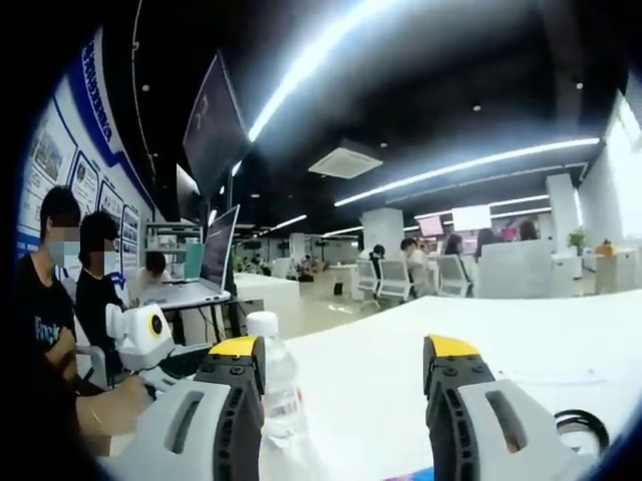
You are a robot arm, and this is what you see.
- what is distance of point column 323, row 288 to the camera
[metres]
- 4.858 m.
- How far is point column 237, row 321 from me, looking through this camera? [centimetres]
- 66.7 cm.
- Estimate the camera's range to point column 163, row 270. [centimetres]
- 147.4 cm.
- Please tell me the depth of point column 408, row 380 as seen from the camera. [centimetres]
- 31.5 cm.
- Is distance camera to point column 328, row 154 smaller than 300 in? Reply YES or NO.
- YES.
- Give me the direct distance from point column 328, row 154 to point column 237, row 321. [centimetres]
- 300.3 cm.
